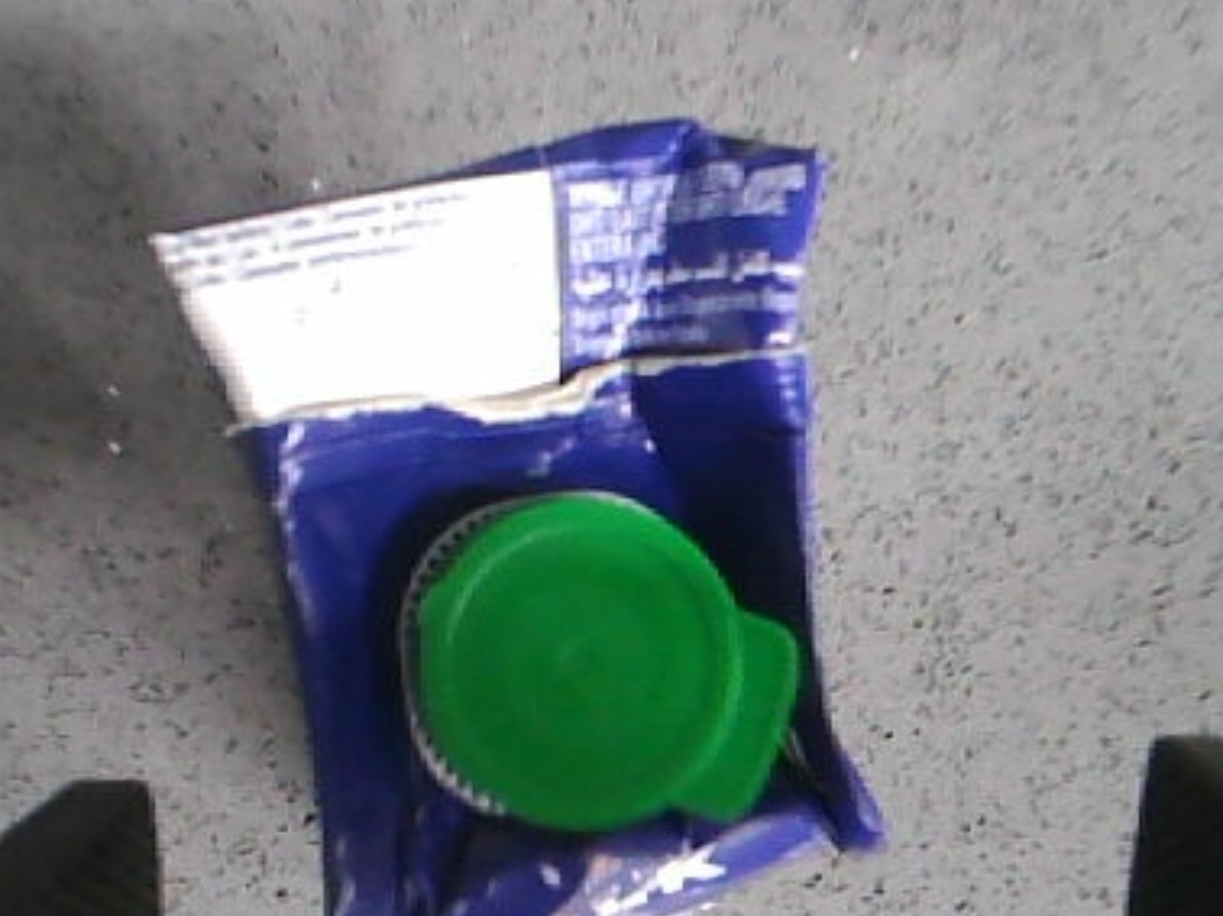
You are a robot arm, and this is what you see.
Query: Quick check: the round green cap wider than 1 inch?
Result: yep
Query: How far does the round green cap lie from the point of view of this shot? Roughly is fine. Write numbers in words.
Result: six inches
